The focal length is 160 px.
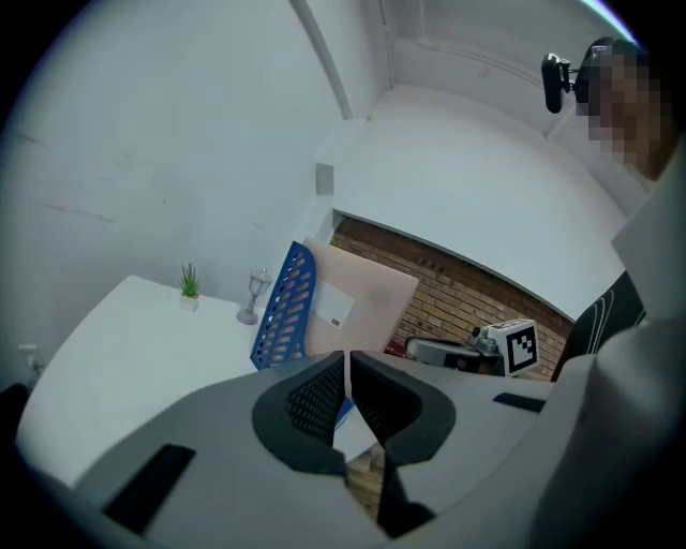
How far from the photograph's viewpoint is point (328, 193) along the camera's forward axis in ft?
3.406

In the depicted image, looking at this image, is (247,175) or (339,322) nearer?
(339,322)

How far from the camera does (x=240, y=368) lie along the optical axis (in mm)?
282

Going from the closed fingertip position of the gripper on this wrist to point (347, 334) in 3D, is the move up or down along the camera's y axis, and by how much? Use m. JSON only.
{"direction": "down", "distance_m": 0.038}

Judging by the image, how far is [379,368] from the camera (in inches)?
3.11

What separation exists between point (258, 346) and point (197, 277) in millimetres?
616

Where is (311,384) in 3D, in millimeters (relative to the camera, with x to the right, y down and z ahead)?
(-16, 53, 68)

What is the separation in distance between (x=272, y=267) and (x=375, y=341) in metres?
0.943

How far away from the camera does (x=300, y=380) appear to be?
0.219 ft

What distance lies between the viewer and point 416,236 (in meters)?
0.954

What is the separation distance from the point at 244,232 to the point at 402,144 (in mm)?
1225

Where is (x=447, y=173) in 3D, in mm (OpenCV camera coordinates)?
(699, -683, 883)

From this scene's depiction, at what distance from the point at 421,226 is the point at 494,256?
507mm

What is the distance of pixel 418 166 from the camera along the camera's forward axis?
0.938 meters

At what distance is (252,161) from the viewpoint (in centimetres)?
60.4

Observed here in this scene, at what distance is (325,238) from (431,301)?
86.9 centimetres

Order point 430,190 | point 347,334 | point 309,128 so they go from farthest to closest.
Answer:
point 430,190 > point 309,128 > point 347,334

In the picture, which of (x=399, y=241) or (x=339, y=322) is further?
(x=399, y=241)

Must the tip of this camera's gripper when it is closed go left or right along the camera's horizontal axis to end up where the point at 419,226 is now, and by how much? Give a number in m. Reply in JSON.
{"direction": "right", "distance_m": 0.462}

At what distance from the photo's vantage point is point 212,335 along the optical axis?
0.325 meters

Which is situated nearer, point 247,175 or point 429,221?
point 247,175

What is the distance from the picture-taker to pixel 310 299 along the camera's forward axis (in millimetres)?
264

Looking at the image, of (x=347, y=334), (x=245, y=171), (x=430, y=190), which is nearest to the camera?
(x=347, y=334)

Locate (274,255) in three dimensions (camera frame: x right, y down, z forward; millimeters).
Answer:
(-439, -115, 976)

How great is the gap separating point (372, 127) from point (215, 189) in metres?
1.256

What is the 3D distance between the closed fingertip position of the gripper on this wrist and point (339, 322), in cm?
13.9

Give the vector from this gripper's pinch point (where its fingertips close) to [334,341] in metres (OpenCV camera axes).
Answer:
(-0.023, 0.053, 0.132)
